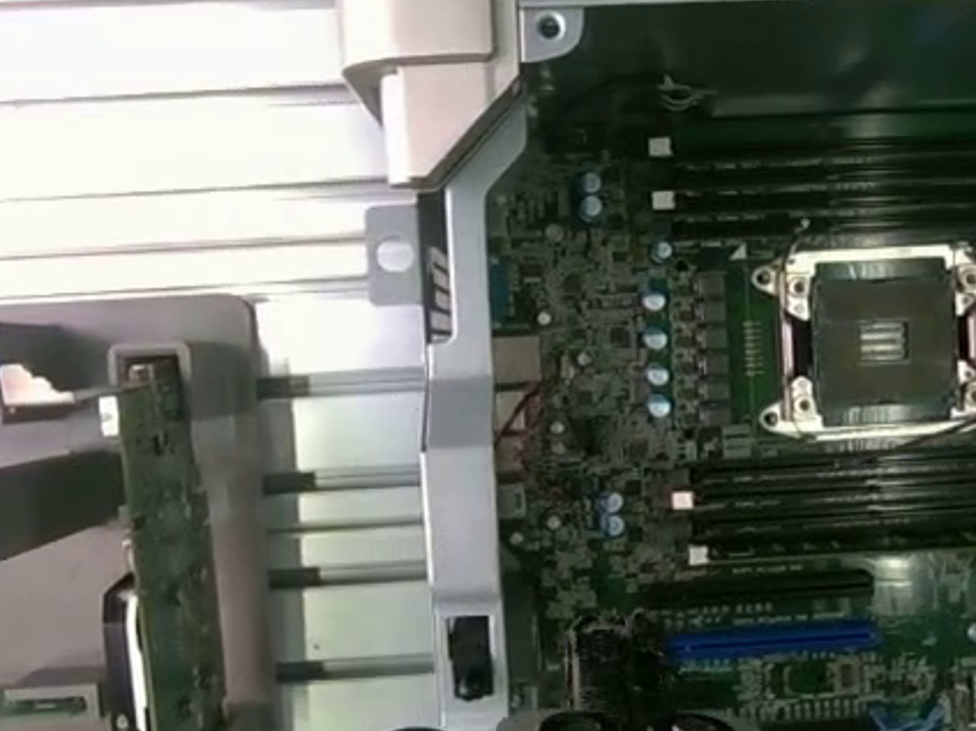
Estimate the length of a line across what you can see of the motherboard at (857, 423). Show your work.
True size ≈ 24.1 cm
Edges: (854, 118), (860, 718)
Apparent size = √((860 - 854)² + (718 - 118)²) = 600 px
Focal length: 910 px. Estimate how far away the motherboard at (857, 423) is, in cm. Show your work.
Depth = focal length · true size / apparent size = 910 · 24.1 / 600 = 36.6 cm
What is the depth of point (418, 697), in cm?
38.0
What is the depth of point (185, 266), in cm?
37.2
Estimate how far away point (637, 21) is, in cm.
22.3
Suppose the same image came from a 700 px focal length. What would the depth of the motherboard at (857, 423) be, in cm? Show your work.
Depth = focal length · true size / apparent size = 700 · 24.1 / 600 = 28.1 cm
